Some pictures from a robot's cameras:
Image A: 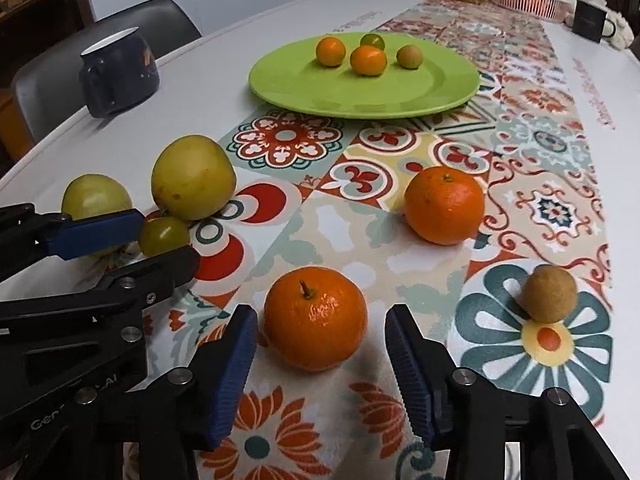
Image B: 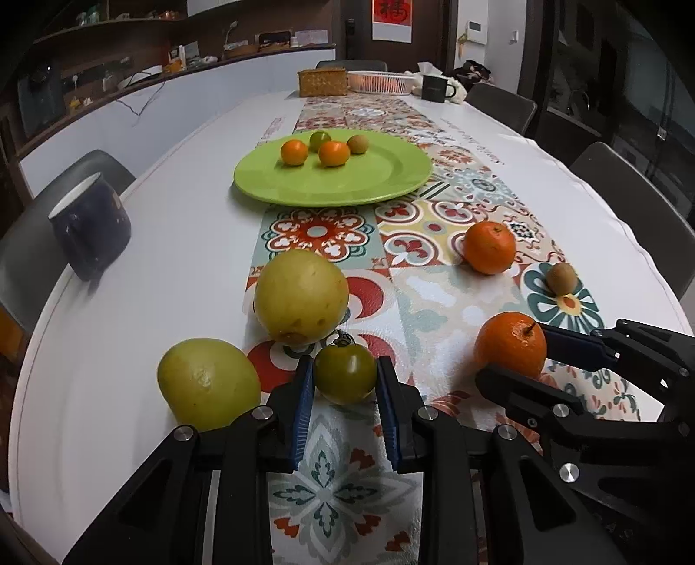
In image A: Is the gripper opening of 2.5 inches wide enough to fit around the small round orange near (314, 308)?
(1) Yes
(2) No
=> 1
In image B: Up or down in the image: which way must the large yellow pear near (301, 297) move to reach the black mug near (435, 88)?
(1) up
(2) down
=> 1
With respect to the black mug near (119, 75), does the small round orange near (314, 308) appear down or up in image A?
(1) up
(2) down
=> 2
